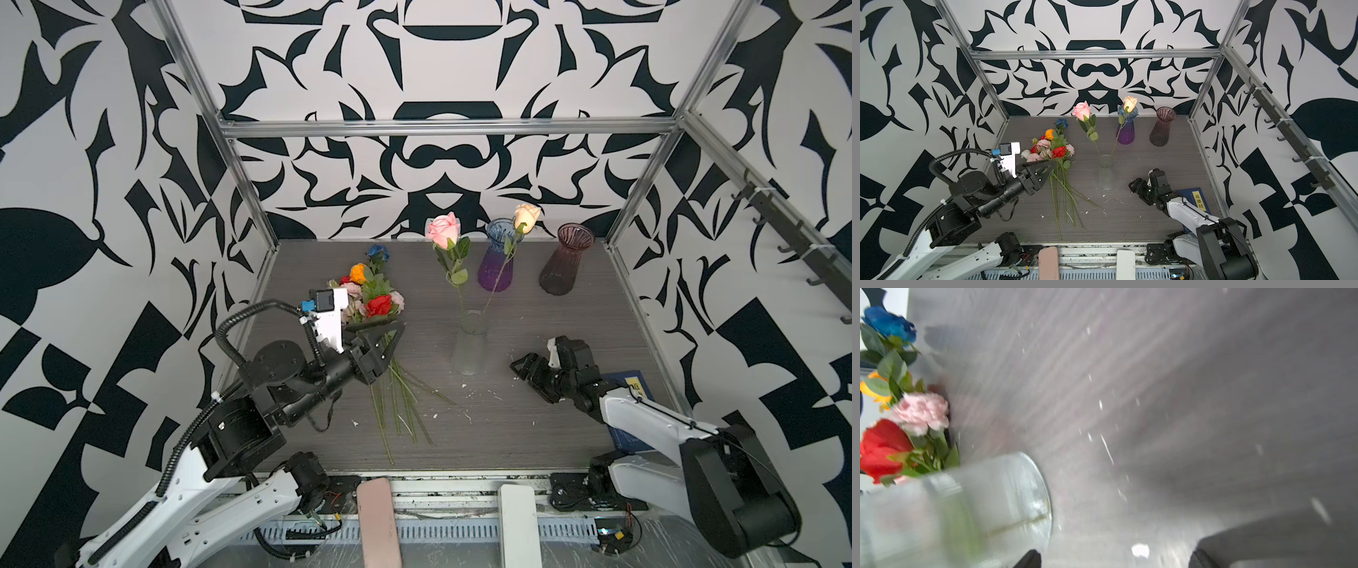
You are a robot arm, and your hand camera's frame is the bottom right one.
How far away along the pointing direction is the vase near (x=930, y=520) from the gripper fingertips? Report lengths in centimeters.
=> 3.2 cm
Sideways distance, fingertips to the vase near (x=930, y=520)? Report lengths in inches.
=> left 4.5 in
